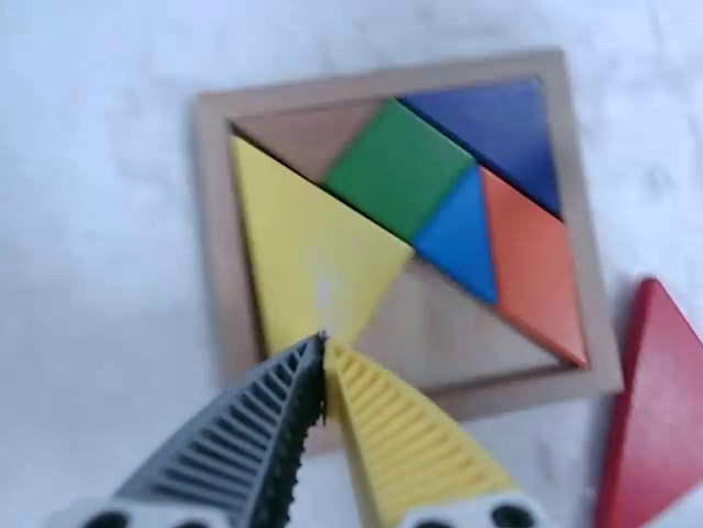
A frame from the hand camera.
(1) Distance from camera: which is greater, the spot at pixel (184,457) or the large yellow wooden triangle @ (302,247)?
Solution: The large yellow wooden triangle @ (302,247) lies farther out.
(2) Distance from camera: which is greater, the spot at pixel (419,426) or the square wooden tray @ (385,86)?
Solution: The square wooden tray @ (385,86) lies farther out.
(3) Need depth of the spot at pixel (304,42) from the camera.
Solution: The depth is 149mm.
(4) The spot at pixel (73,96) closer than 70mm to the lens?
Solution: No.
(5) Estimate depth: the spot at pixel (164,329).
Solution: Somewhere near 146mm.
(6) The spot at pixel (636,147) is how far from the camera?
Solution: Looks like 155mm.
